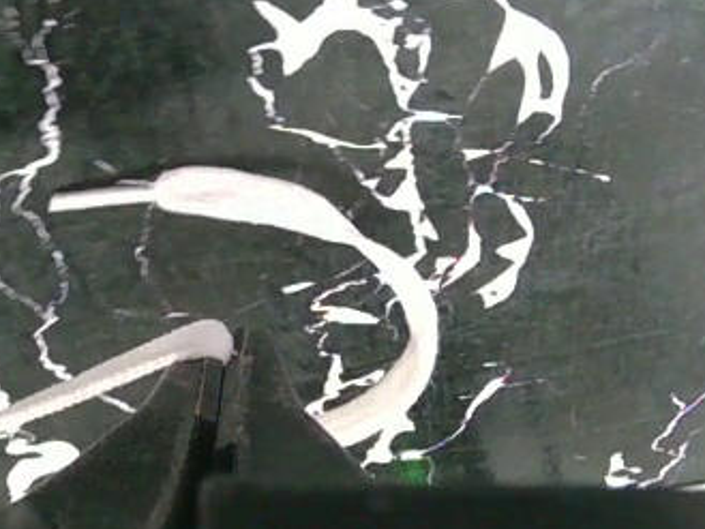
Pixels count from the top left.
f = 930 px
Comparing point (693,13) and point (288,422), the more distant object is point (693,13).
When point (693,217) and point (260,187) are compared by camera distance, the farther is point (693,217).
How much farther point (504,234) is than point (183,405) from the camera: 8 cm.
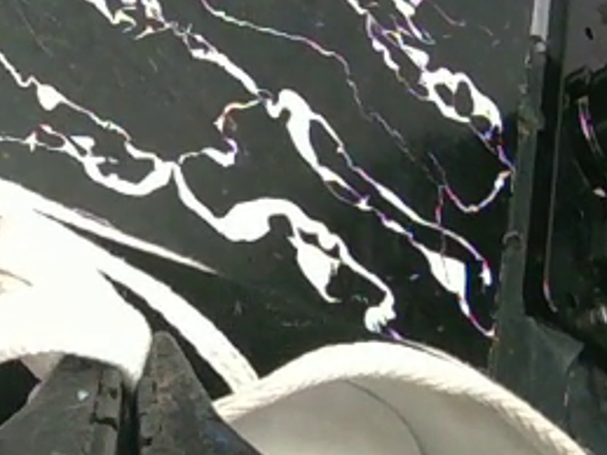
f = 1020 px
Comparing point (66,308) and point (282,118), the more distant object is point (282,118).
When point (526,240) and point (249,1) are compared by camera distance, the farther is point (526,240).
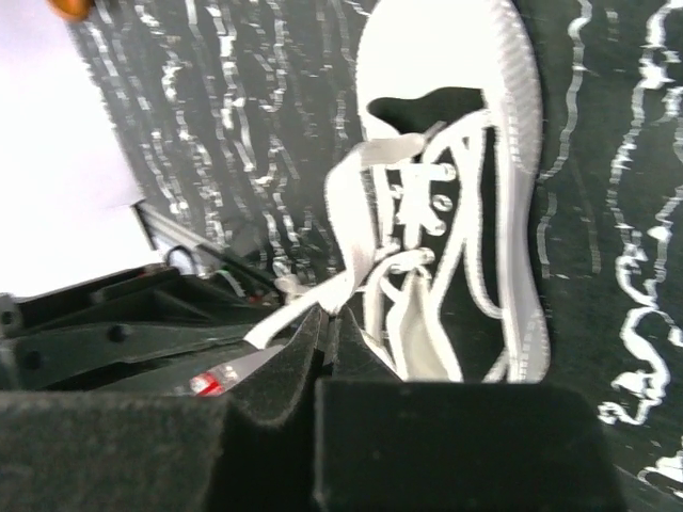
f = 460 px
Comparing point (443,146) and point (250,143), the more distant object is point (250,143).
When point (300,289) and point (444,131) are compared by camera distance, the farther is point (300,289).
